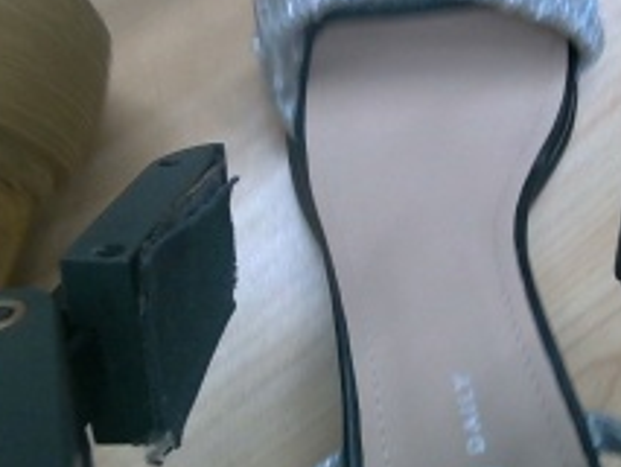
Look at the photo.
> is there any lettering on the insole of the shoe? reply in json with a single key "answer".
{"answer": "yes"}
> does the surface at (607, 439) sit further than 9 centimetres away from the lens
Yep
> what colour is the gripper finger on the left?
the gripper finger is black.
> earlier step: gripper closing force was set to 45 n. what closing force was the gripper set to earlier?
45 n
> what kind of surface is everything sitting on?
a light wood-look surface
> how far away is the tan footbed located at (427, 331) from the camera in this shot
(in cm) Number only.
14.2
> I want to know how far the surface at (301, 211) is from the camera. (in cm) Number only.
18.8
